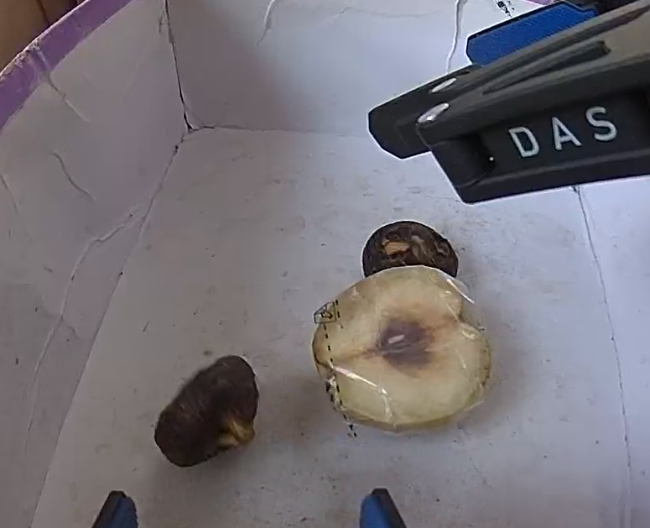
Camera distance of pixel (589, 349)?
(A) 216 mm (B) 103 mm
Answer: (A)
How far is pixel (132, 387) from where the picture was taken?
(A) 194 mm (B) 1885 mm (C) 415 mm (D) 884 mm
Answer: (A)
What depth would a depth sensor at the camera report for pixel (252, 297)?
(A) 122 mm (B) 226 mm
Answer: (B)
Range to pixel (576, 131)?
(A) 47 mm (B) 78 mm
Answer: (B)
